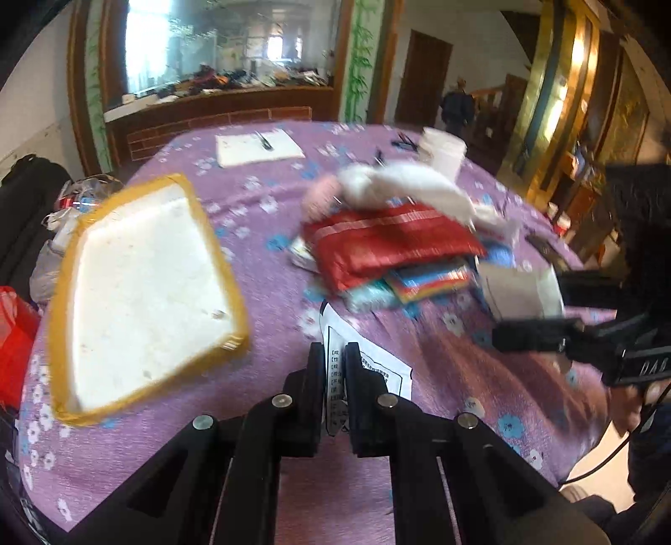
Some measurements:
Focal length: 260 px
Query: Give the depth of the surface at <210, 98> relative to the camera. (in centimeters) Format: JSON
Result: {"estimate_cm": 86.3}
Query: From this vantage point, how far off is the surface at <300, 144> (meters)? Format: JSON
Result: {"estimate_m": 0.530}
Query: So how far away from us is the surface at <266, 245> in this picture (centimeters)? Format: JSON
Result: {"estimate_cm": 28.4}
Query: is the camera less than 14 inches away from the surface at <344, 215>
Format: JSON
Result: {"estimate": true}
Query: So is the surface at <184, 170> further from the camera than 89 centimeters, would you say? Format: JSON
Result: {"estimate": false}
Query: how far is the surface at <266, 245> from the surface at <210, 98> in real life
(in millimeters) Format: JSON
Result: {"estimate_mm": 1109}
